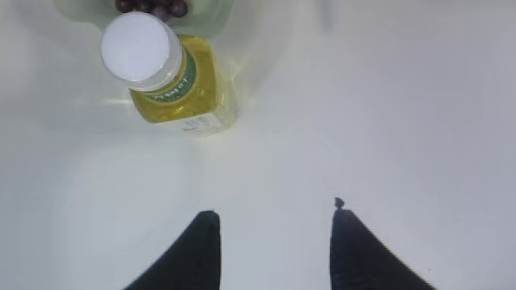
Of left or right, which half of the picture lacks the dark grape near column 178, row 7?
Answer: right
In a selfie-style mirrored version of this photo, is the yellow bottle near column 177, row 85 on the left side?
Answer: no
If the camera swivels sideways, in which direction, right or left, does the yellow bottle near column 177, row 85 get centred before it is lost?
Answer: left
